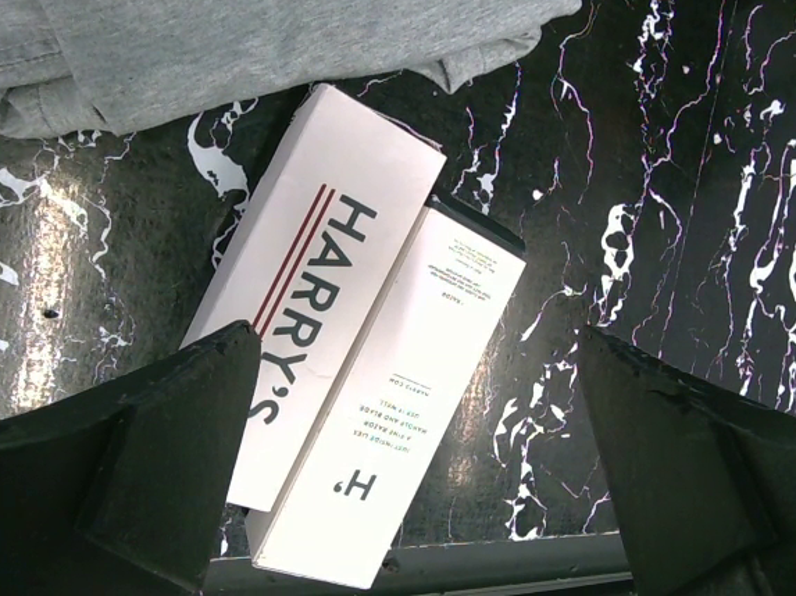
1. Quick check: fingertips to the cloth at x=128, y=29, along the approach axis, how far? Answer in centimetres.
9.7 centimetres
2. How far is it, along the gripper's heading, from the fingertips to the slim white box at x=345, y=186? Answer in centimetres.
7.9 centimetres
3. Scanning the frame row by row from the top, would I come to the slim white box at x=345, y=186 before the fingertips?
yes
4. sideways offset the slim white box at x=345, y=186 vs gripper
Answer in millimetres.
31 millimetres to the left
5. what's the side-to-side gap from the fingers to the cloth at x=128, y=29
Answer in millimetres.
101 millimetres to the left
